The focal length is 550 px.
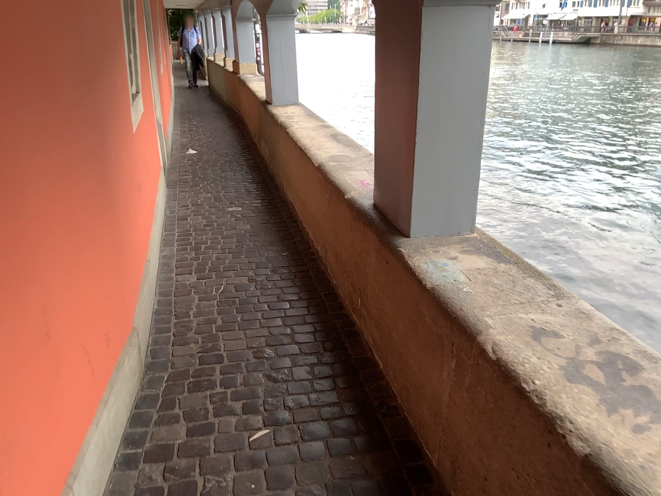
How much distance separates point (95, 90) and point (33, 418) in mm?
1075

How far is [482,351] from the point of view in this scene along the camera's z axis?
1442mm

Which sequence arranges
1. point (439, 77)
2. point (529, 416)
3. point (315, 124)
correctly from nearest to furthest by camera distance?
1. point (529, 416)
2. point (439, 77)
3. point (315, 124)

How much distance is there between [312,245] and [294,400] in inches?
63.4

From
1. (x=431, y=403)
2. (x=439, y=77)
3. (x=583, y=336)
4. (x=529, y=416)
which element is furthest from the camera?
(x=439, y=77)

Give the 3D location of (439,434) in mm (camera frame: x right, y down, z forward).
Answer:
(363, 590, 1749)

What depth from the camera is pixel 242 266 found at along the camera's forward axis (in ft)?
11.1

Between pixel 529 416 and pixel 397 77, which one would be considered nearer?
pixel 529 416

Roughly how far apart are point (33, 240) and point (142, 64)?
2.49m

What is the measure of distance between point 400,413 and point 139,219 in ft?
5.08

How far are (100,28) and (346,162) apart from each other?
1.66 metres

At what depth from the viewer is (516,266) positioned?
1.92m

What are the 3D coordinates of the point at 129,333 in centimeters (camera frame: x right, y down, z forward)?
(-77, 33, 215)

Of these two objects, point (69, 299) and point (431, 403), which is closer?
point (69, 299)

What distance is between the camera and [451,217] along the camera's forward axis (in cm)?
216

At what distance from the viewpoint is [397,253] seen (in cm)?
206

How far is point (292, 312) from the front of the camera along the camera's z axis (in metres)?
2.82

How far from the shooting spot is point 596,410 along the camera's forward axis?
1.18 metres

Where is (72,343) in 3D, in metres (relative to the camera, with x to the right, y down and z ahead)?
(-0.71, 0.27, 1.54)

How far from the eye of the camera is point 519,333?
4.87ft

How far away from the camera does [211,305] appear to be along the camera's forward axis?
2.89 metres

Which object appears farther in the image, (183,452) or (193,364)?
(193,364)

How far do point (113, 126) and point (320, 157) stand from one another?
4.99 ft
